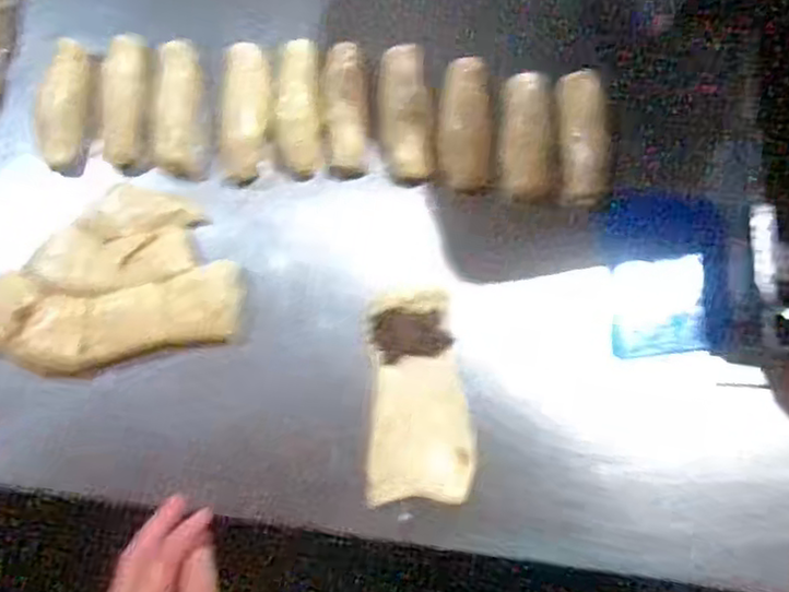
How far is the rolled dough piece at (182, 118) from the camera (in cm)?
56.0
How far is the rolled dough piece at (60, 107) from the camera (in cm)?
56.9
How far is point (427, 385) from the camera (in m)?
0.522
